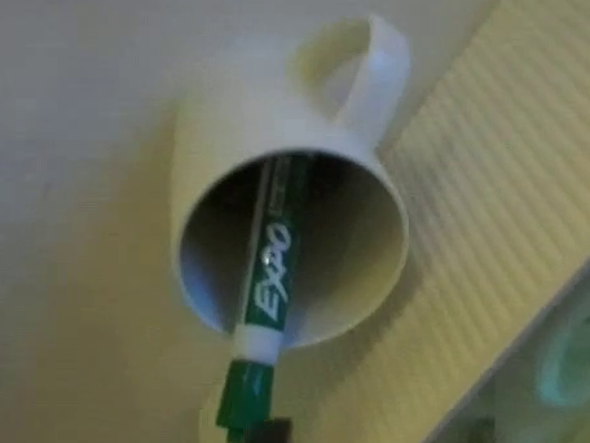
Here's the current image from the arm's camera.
Estimate the distance from the camera to the white mug at pixel column 245, row 117. [cm] It's roughly 32.4 cm from the lens.
Which object lies further away from the lens, the spot at pixel column 180, row 79 or the spot at pixel column 281, row 108? I think the spot at pixel column 180, row 79.
Determine whether the spot at pixel column 427, row 47 or the white basket at pixel column 575, row 58 is closer to the camera. The white basket at pixel column 575, row 58, it seems.
Distance from camera: which is greater, the spot at pixel column 144, row 115 or the spot at pixel column 289, row 104? The spot at pixel column 144, row 115 is further away.
Find the depth of the spot at pixel column 269, row 106. [cm] It's about 32.5 cm away.
Looking at this photo, is the spot at pixel column 348, row 3 or the green-capped marker at pixel column 269, row 277 farther from where the picture was taken? It would be the spot at pixel column 348, row 3.
What's the 3D distance the white basket at pixel column 575, row 58 to the spot at pixel column 281, row 108? [cm] Estimated: 9.9 cm.
Any idea how far the white mug at pixel column 245, row 117 is from the green-capped marker at pixel column 269, row 277? [cm] Roughly 5.4 cm.
